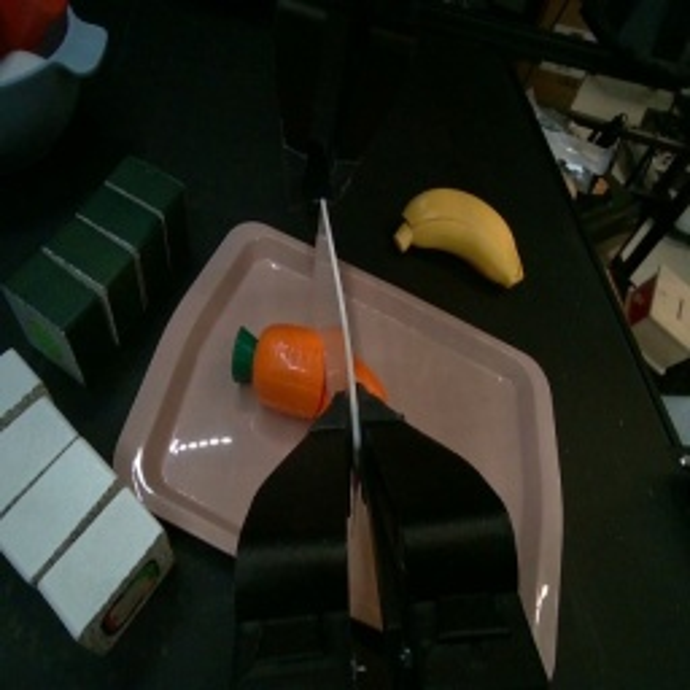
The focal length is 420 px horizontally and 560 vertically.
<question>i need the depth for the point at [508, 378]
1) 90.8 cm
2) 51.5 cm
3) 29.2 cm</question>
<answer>3)</answer>
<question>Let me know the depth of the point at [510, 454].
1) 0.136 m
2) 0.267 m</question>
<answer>2)</answer>
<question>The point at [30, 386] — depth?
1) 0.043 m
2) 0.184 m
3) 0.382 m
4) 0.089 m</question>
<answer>2)</answer>
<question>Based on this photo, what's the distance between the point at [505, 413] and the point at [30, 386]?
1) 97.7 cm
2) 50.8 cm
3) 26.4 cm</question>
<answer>3)</answer>
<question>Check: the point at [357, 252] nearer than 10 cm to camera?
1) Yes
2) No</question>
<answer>2)</answer>
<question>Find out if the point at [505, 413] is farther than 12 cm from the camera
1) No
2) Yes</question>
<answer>2)</answer>
